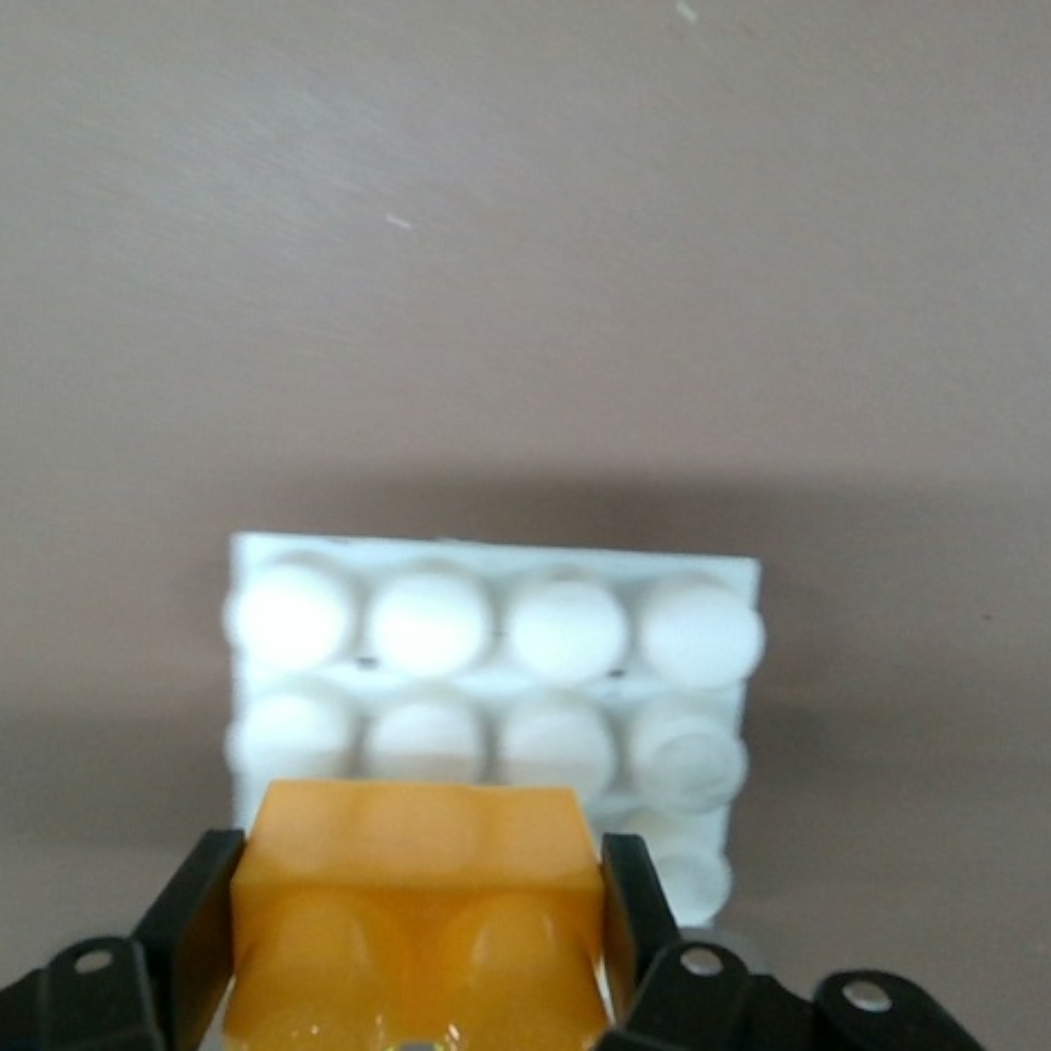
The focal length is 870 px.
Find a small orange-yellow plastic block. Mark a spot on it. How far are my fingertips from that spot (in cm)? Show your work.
Where the fingertips would meet: at (423, 872), depth ~ 16.4 cm
Small orange-yellow plastic block: at (409, 913), depth ~ 14.1 cm
Ahead = object depth - fingertip depth = 14.1 - 16.4 = -2.3 cm
Right of the fingertips ~ -0.1 cm
Down from the fingertips ~ -0.2 cm
Distance = sqrt(ahead**2 + right**2 + down**2) = sqrt((-2.3)**2 + (-0.1)**2 + (-0.2)**2) = 2.3 cm
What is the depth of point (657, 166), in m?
0.198
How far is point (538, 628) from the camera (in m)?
0.202
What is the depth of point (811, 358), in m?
0.207
